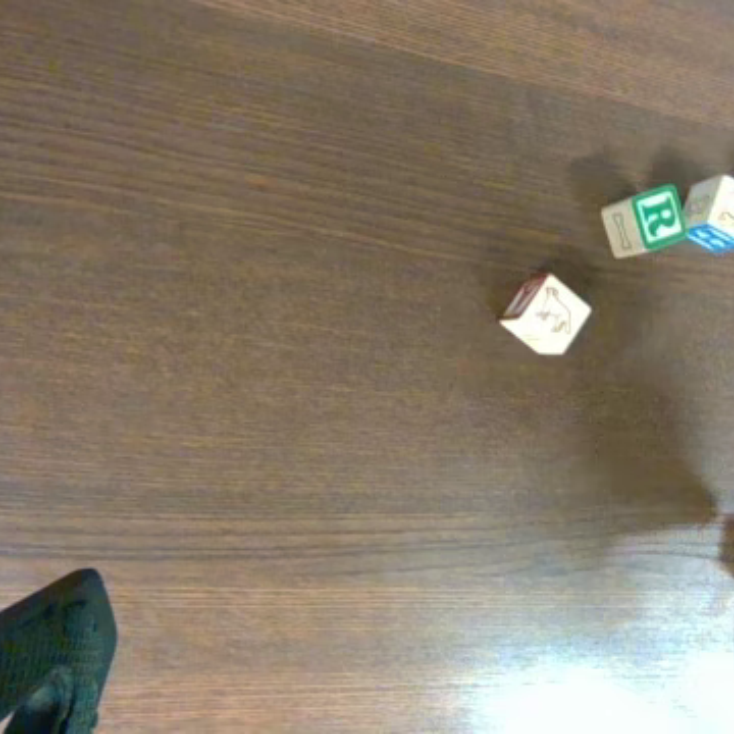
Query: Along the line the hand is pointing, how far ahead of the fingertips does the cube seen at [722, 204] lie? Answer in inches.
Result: around 11.8 in
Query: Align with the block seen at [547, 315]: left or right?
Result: right
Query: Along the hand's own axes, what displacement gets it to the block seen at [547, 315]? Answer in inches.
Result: right 2.1 in; down 2.1 in; forward 9.7 in
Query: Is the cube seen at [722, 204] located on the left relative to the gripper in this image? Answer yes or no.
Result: no
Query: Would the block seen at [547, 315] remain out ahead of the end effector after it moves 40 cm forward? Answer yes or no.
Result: no
